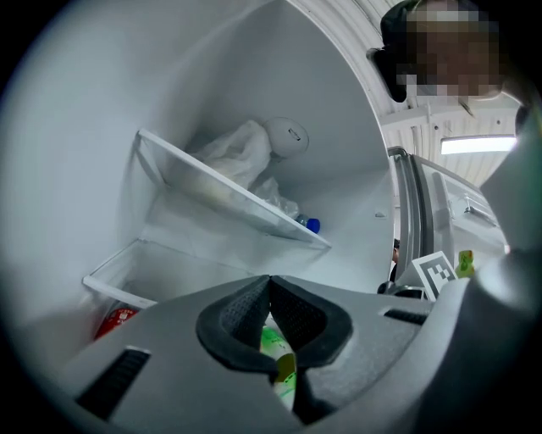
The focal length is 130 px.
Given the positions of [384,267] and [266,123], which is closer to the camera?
[384,267]

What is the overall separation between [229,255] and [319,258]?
0.978 feet

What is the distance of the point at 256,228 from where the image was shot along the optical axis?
0.49 meters

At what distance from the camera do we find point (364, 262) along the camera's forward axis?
0.24 meters

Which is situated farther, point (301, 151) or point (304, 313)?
point (301, 151)

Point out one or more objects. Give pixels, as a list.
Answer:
- open white fridge [92, 144]

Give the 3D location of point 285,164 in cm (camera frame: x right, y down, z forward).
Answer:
(4.9, -16.6, 39.2)

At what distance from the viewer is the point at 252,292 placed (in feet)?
0.27

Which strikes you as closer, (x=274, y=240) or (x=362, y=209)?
(x=362, y=209)

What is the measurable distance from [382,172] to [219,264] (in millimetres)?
568

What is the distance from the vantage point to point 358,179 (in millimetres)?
313

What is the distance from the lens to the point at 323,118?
0.709 ft

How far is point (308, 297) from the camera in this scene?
2.73 inches

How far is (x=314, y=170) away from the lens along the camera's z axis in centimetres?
37.7

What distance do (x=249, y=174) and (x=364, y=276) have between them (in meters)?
0.35

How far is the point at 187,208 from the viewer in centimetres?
34.9

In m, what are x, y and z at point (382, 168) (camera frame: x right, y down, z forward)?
(0.294, -0.125, 0.263)

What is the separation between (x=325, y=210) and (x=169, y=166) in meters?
0.43
